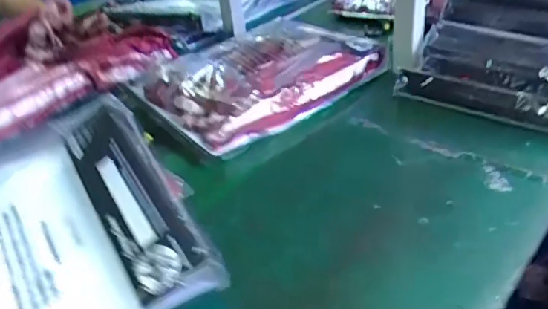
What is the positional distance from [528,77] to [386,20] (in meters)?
0.485

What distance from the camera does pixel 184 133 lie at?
799mm

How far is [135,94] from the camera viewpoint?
2.953 ft

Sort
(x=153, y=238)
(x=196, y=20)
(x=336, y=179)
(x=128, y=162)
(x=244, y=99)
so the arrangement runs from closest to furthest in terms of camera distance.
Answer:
(x=153, y=238) < (x=128, y=162) < (x=336, y=179) < (x=244, y=99) < (x=196, y=20)

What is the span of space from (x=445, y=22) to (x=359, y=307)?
0.579 m

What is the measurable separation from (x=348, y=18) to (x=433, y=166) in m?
0.638

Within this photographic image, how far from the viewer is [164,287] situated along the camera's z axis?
510mm

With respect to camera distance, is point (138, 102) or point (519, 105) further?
point (138, 102)

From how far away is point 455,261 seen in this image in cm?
54.7

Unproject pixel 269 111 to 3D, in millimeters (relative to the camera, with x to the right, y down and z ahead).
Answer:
(-7, -69, 795)

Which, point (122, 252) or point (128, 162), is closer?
point (122, 252)

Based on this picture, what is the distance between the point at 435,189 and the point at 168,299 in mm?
354

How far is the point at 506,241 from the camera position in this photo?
561mm

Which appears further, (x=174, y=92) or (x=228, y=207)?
(x=174, y=92)

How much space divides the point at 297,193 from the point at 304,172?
4.9 cm

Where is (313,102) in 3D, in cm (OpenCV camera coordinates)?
(6.8, -8.9, 84.9)

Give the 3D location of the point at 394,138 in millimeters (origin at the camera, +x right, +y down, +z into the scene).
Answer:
(181, -24, 747)

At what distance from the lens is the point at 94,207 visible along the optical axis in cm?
58.8

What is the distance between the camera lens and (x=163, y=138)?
794 millimetres

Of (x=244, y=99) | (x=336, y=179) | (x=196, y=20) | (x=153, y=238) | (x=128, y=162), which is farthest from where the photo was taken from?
(x=196, y=20)

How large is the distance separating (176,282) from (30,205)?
0.751 ft

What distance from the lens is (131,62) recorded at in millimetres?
1022

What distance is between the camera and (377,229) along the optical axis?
1.983 ft
